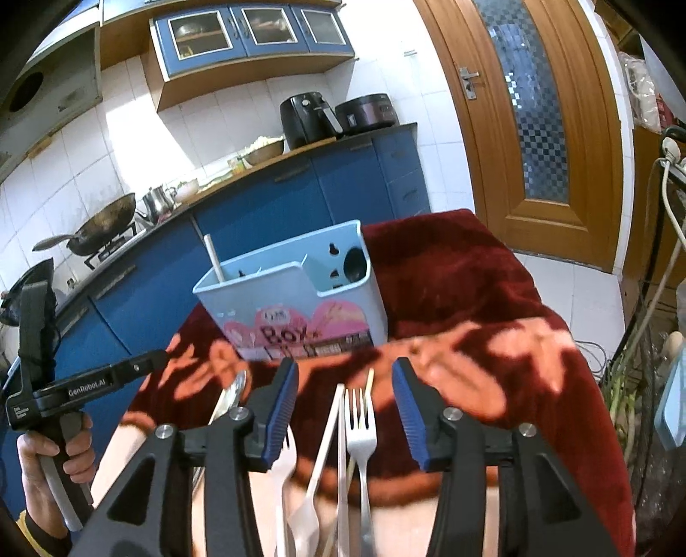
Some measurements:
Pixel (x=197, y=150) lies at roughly 95.6 cm from the camera.
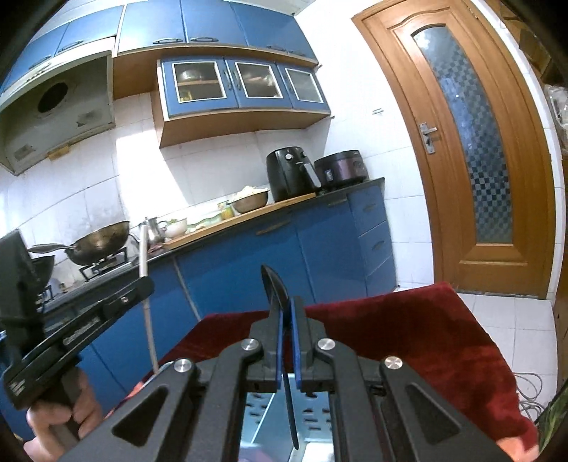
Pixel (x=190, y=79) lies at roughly 74.8 cm from the camera.
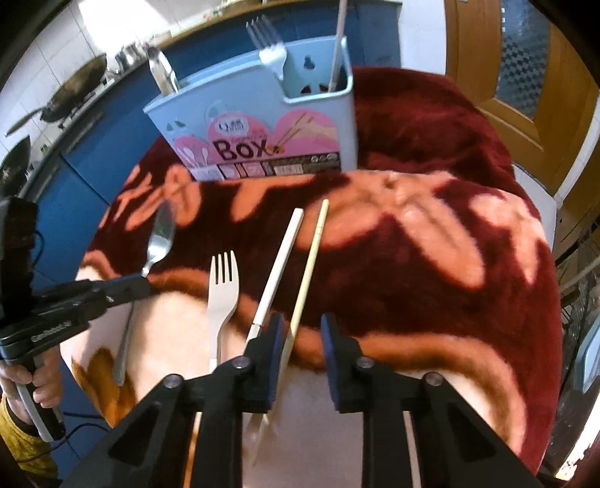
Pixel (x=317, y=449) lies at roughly 9.7 cm from the camera.
